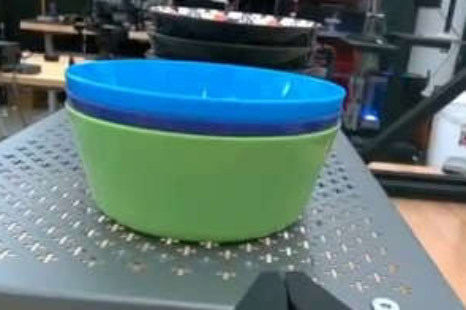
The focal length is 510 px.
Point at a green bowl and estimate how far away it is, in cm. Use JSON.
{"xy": [198, 182], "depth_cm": 18.2}
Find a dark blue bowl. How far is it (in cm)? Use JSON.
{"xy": [204, 114], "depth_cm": 17.0}
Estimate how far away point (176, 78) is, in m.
0.27
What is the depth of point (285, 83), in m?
0.26
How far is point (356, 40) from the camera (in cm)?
452.4
